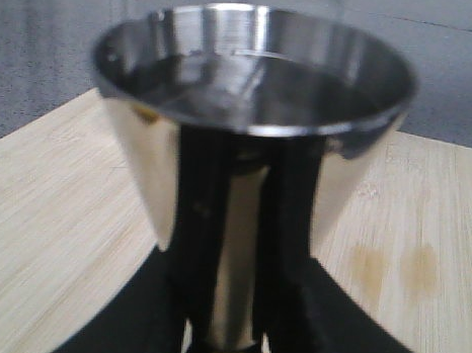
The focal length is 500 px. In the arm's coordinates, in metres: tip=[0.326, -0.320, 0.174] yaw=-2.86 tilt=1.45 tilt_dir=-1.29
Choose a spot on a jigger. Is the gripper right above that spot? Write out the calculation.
Jigger: pixel (252, 111)
Where the gripper would land: (229, 263)
Error right in the image ~ 0.003 m
Error up in the image ~ 0.005 m
Image right, in the arm's axes = (cos(yaw), sin(yaw)) = (cos(-2.86), sin(-2.86)) = (-0.961, -0.278)
Image up, in the arm's axes = (-sin(yaw), cos(yaw)) = (0.278, -0.961)
Move = error right * image right + error up * image up = 0.003 * (-0.961, -0.278) + 0.005 * (0.278, -0.961) = (-0.001, -0.006) m
New position = tip + move = (0.326, -0.320) + (-0.001, -0.006) = (0.325, -0.326) m
Length of the move = sqrt((-0.001)**2 + (-0.006)**2) = 0.006 m
Lined up (within 0.02 m)? 0.006 < 0.02, so yes
